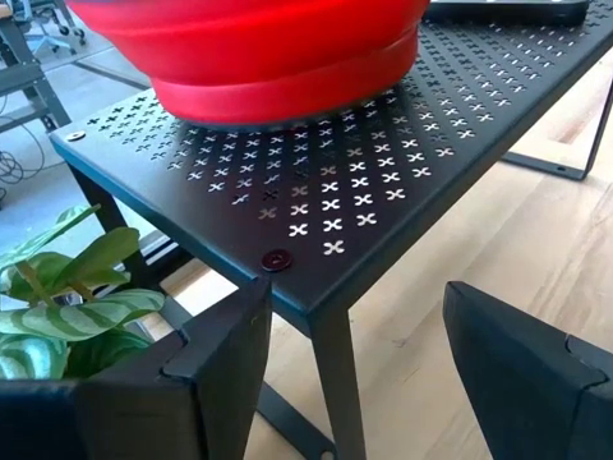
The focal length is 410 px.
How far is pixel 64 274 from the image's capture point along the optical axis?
17.9cm

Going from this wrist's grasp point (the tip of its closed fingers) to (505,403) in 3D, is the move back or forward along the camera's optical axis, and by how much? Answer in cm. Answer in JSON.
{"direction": "back", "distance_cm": 3.3}

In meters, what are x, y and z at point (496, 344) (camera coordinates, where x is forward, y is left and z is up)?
(0.079, -0.037, -0.022)

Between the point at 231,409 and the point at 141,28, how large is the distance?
0.460ft

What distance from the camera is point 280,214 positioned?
0.152 metres

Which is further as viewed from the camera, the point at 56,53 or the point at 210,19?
the point at 56,53

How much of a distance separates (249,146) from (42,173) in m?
2.727

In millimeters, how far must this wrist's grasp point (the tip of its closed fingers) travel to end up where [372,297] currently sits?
188

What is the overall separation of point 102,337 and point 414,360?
0.174m

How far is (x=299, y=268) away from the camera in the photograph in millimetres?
129

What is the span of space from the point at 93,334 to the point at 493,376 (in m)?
0.113

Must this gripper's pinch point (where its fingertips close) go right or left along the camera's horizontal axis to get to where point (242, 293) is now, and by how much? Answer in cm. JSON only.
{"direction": "left", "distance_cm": 2.9}

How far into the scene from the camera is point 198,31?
0.149m

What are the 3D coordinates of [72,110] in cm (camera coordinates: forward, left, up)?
(299.4, 166.6, 85.0)

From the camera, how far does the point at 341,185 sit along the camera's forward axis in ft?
0.520

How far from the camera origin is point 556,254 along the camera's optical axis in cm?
28.8

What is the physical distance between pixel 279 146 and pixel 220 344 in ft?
0.448

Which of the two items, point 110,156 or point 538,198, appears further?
point 538,198

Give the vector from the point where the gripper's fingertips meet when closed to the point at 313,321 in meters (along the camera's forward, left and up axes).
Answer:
(0.008, 0.012, -0.006)

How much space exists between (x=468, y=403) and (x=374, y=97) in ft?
0.564

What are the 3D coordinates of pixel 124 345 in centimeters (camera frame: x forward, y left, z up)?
(14.4, 6.2, -4.0)

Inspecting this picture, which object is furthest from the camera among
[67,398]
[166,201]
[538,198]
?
[538,198]

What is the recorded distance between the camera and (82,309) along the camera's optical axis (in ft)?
0.478

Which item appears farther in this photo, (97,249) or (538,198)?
(538,198)

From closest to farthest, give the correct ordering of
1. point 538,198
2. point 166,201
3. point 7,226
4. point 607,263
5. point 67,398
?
1. point 67,398
2. point 166,201
3. point 607,263
4. point 538,198
5. point 7,226

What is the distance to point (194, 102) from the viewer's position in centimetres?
18.9

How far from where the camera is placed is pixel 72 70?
3.804 metres
